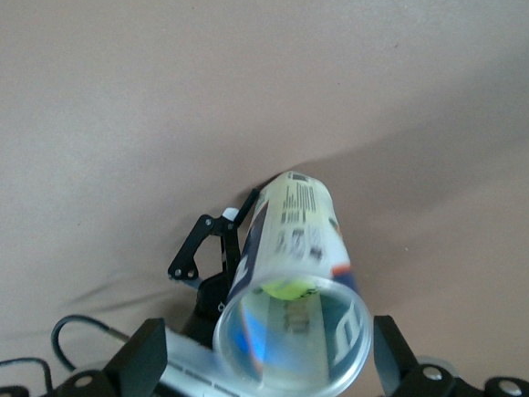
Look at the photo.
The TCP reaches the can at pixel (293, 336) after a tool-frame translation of 11 mm right, 24 mm down and 32 mm forward.
